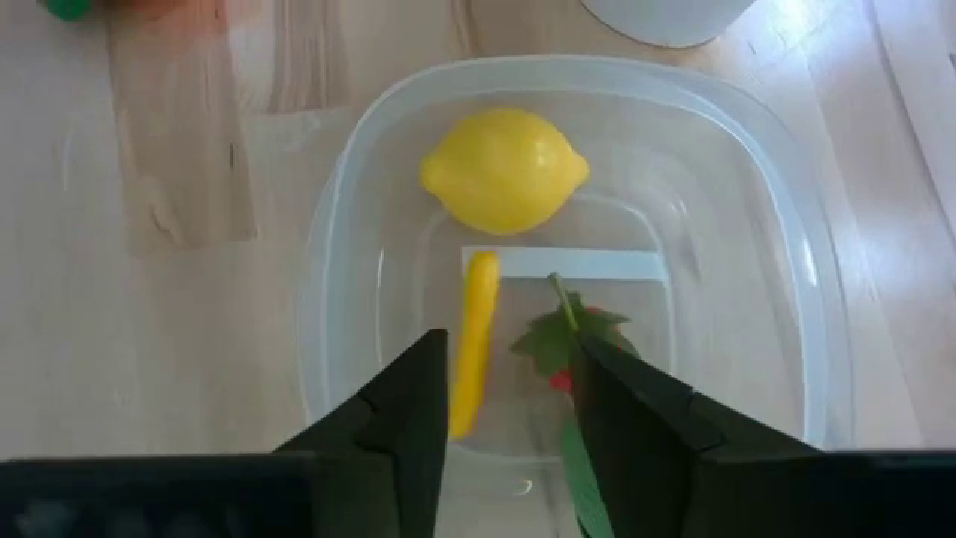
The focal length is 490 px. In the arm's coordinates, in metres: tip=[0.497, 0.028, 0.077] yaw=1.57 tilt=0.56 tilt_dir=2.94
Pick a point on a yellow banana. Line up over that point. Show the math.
Yellow banana: at (474, 344)
Spot straight below the gripper: (479, 354)
Error right in the image ≈ -0.002 m
Error up in the image ≈ 0.004 m
Image right, in the arm's axes = (cos(yaw), sin(yaw)) = (cos(1.57), sin(1.57)) = (0.001, 1.000)
Image up, in the arm's axes = (-sin(yaw), cos(yaw)) = (-1.000, 0.001)
Move = error right × image right + error up × image up = -0.002 × (0.001, 1.000) + 0.004 × (-1.000, 0.001) = (-0.004, -0.002) m
Target = tip + move = (0.497, 0.028) + (-0.004, -0.002) = (0.493, 0.026) m
Length of the move = √((-0.004)² + (-0.002)²) = 0.004 m
Lined up already (within 0.02 m)? 0.004 < 0.02, so yes
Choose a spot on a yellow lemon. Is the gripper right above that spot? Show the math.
Yellow lemon: at (501, 169)
Spot straight below the gripper: (479, 354)
Error right in the image ≈ 0.002 m
Error up in the image ≈ 0.057 m
Image right, in the arm's axes = (cos(yaw), sin(yaw)) = (cos(1.57), sin(1.57)) = (0.001, 1.000)
Image up, in the arm's axes = (-sin(yaw), cos(yaw)) = (-1.000, 0.001)
Move = error right × image right + error up × image up = 0.002 × (0.001, 1.000) + 0.057 × (-1.000, 0.001) = (-0.057, 0.002) m
Target = tip + move = (0.497, 0.028) + (-0.057, 0.002) = (0.440, 0.030) m
Length of the move = √((-0.057)² + 0.002²) = 0.057 m
Lined up (within 0.02 m)? 0.057 ≥ 0.02, so no
